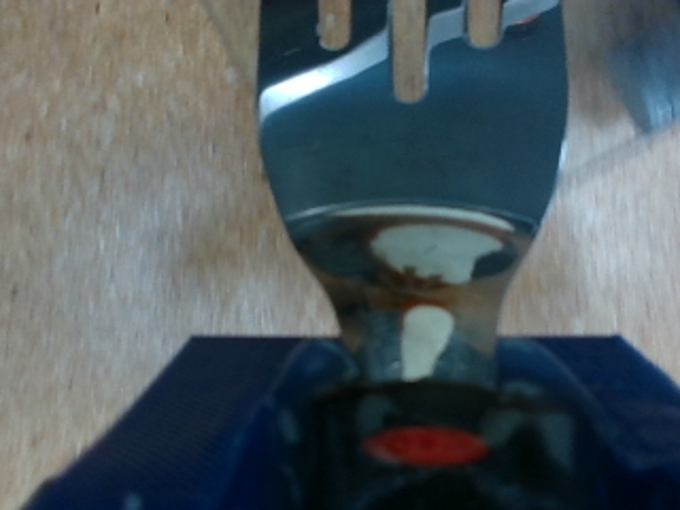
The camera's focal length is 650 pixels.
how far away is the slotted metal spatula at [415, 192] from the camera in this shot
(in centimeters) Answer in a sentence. The photo places the slotted metal spatula at [415, 192] at a depth of 10.7 centimetres.
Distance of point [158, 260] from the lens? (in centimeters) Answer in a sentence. Point [158, 260] is at a depth of 18.2 centimetres.
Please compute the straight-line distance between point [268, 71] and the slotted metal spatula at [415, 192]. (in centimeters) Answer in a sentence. The estimated distance from the slotted metal spatula at [415, 192] to point [268, 71] is 3.2 centimetres.
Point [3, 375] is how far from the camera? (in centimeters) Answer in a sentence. Point [3, 375] is at a depth of 18.8 centimetres.
